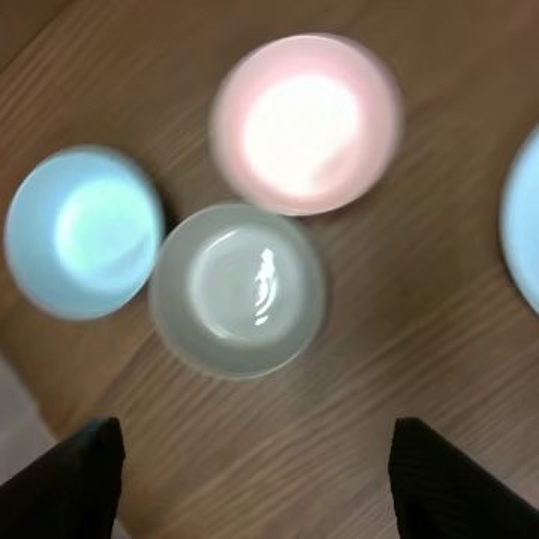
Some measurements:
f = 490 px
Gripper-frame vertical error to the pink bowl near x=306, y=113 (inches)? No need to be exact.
Up: 1 inch.
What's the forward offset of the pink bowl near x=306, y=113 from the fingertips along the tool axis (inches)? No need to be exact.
12 inches.
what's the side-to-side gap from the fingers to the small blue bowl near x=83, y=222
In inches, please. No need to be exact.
Left: 5 inches.
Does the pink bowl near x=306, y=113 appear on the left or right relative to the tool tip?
Right.
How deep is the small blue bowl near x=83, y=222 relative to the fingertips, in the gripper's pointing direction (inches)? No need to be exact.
12 inches.
